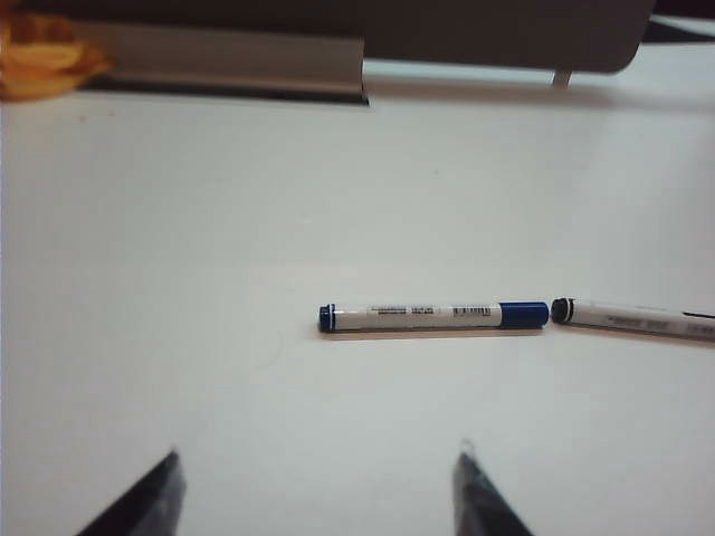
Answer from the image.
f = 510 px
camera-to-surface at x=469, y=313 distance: 0.314 meters
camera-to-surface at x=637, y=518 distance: 0.227 meters
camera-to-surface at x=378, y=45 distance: 0.716 meters
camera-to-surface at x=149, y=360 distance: 0.278 meters
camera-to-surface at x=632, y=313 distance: 0.328 meters
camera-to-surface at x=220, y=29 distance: 0.667 meters
